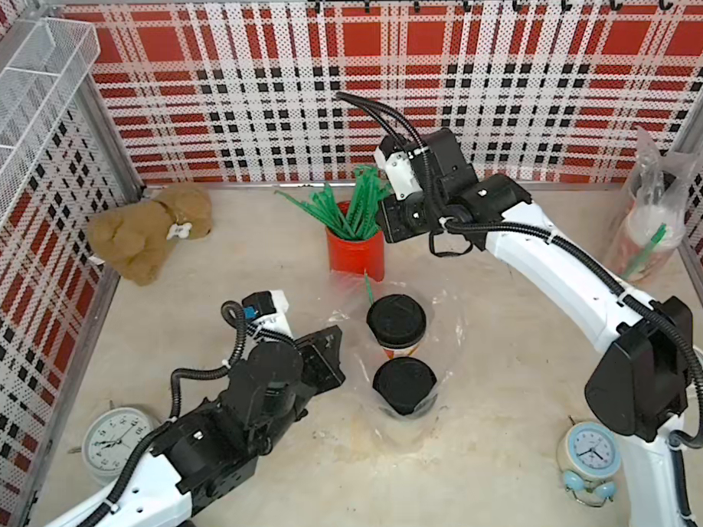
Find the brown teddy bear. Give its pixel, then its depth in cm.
(187, 209), 105.3 cm
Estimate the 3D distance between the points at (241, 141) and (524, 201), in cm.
74.6
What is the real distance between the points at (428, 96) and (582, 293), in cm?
66.2
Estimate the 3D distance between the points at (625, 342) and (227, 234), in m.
0.833
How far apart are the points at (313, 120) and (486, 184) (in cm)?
60.0
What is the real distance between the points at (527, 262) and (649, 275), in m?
0.509
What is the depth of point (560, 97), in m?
1.119
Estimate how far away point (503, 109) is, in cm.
114.4
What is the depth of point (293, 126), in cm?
117.4
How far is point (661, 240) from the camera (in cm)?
88.0
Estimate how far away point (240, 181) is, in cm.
127.9
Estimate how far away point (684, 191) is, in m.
0.880
